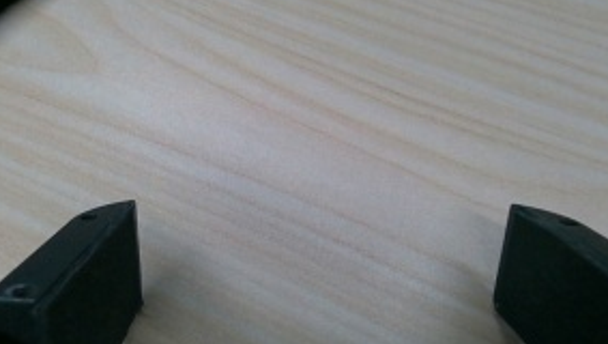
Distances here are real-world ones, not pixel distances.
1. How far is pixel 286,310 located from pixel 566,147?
8.5 centimeters
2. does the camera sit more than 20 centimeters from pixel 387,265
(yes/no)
no
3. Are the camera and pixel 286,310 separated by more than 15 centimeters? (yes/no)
no
